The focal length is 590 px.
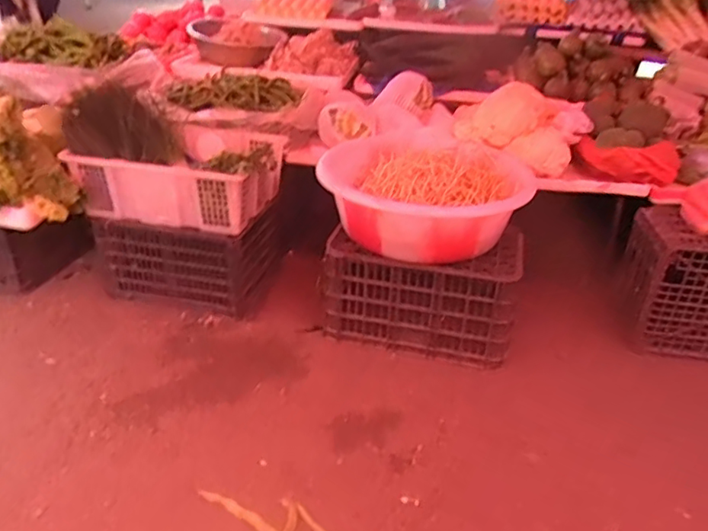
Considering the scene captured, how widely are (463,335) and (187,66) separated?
1312 millimetres

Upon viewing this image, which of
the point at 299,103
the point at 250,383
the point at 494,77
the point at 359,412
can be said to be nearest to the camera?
the point at 359,412

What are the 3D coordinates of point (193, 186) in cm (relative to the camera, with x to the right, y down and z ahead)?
(-37.6, -18.6, 141.3)

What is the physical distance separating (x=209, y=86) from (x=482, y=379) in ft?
3.871

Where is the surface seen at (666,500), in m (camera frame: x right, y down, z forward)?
(0.613, 0.462, 1.120)

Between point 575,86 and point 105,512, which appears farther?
point 575,86

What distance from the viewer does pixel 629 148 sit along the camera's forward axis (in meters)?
1.567

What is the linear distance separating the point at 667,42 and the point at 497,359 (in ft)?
5.677

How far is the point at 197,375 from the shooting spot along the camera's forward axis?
1443 mm

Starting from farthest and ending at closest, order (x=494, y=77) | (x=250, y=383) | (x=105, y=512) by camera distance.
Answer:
(x=494, y=77), (x=250, y=383), (x=105, y=512)

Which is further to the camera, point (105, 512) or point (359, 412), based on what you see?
point (359, 412)

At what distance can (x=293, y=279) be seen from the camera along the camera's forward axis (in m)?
1.797

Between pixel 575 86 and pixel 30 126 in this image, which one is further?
pixel 575 86

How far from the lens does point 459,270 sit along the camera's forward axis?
134.0 cm

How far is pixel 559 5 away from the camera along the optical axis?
7.883 feet

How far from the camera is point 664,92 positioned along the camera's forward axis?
184.2 centimetres

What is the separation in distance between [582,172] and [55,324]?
1.477m

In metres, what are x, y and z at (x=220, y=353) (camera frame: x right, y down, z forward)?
(-0.337, 0.223, 1.526)

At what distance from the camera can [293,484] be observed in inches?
43.61

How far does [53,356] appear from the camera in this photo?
149.1 cm

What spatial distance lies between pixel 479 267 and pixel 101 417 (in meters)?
0.896

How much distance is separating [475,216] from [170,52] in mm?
1604

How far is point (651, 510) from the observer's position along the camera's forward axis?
43.48 inches
